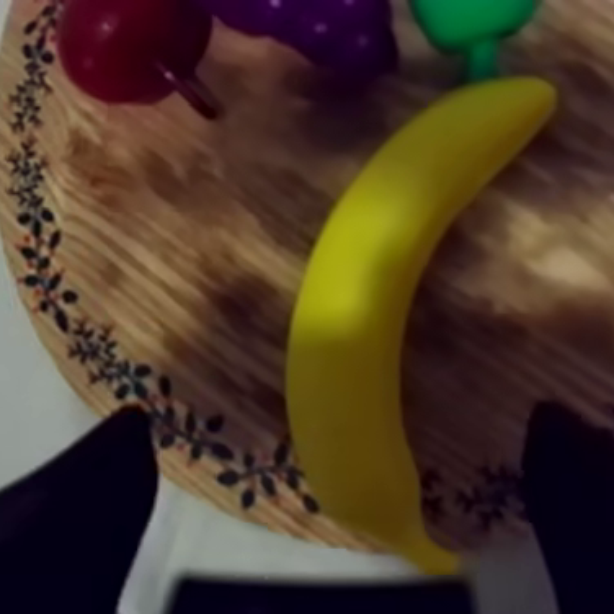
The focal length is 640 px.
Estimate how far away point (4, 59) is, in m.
0.216
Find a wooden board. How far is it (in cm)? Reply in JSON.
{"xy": [124, 204], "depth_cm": 21.4}
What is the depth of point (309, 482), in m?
0.177
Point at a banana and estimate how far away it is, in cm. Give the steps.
Location: (369, 311)
Opposite edges: (354, 532), (446, 97)
Size in pixels = √((446 - 354)² + (532 - 97)²) = 445 px
Real size ≈ 12.4 cm
Distance from the camera = focal length × real size / size in pixels = 640 × 12.4 / 445 = 17.8 cm
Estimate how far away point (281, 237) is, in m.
0.203
